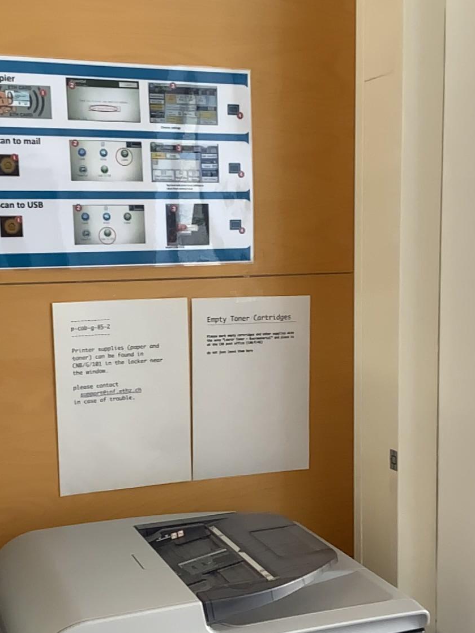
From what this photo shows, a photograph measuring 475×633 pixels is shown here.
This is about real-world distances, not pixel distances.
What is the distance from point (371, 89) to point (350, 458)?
0.57 meters

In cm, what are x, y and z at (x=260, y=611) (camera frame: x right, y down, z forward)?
(3, 35, 106)

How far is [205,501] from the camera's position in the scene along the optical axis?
1461 millimetres

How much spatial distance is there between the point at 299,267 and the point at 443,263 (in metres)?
0.28

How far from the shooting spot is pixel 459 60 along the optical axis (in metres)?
1.25

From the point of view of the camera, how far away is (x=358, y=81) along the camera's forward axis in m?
1.32

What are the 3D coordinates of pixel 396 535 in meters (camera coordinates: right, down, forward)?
(0.24, 0.33, 1.36)

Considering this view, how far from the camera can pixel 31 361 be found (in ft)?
4.40

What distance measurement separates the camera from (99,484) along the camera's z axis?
140 centimetres

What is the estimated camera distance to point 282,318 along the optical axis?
1488mm

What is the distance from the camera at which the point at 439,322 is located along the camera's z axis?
1321mm

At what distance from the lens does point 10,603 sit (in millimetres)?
1052

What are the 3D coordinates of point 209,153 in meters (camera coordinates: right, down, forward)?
(-0.04, -0.25, 1.42)

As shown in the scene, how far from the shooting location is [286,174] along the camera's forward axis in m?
1.47

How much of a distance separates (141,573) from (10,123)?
0.66m
